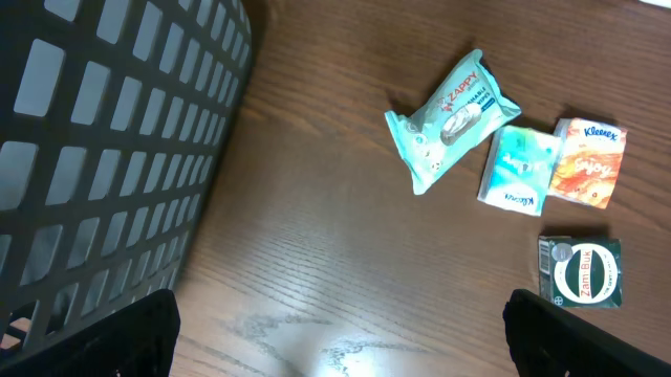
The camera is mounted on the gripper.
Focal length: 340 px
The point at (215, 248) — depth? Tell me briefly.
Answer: The point at (215, 248) lies at roughly 35.7 cm from the camera.
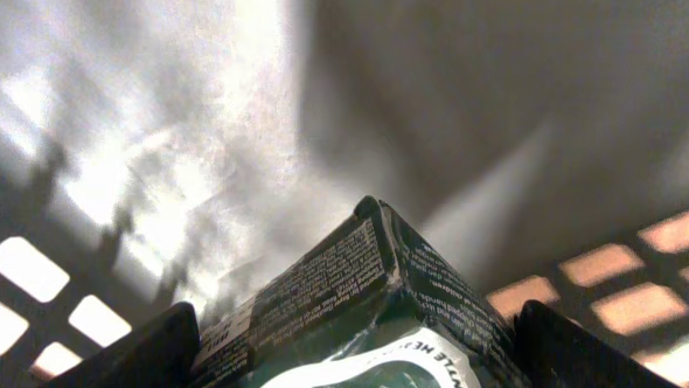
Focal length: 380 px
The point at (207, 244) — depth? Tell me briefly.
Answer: The point at (207, 244) lies at roughly 17.3 cm from the camera.
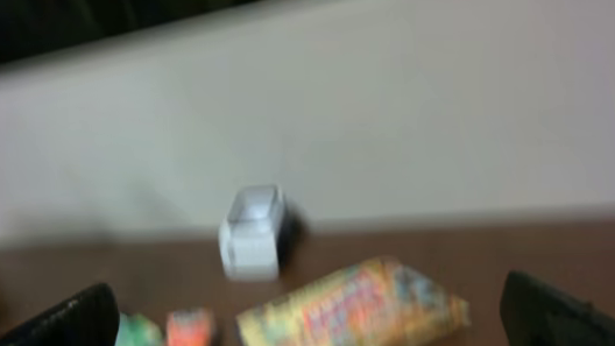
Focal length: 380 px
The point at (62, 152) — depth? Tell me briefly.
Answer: The point at (62, 152) lies at roughly 74.9 cm from the camera.
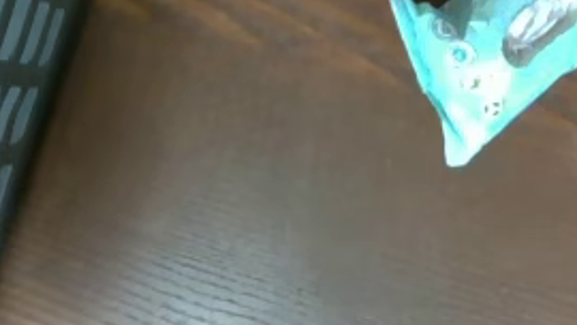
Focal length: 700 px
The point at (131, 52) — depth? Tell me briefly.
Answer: The point at (131, 52) lies at roughly 34.9 cm from the camera.
